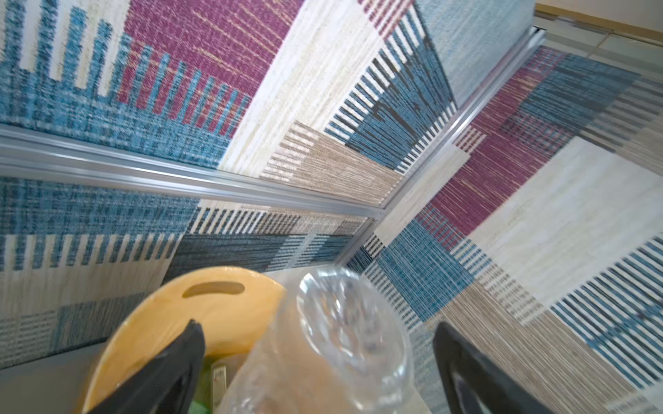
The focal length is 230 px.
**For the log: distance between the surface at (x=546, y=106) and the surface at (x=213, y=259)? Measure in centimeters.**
81.9

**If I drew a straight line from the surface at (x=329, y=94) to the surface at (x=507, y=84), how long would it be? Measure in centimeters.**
53.8

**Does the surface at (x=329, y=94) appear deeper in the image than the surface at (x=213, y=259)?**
Nope.

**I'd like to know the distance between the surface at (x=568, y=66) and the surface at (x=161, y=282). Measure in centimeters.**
96.9

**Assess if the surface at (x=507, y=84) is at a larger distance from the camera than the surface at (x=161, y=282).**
Yep.

